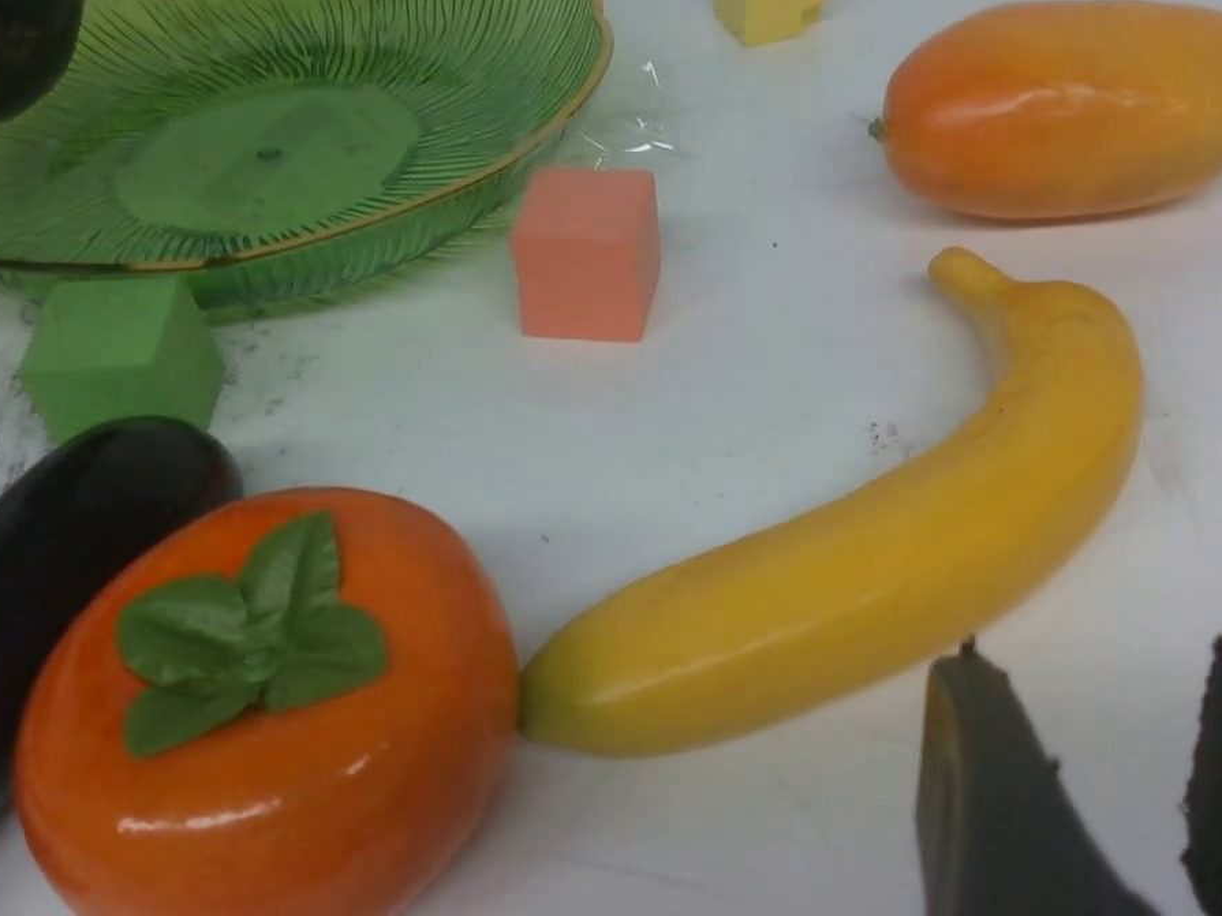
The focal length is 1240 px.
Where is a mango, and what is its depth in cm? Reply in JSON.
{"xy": [1075, 108], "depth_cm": 34.8}
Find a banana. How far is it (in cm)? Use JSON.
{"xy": [819, 604], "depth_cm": 24.6}
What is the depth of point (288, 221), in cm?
41.6
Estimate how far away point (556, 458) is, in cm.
32.5
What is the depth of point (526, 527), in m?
0.307
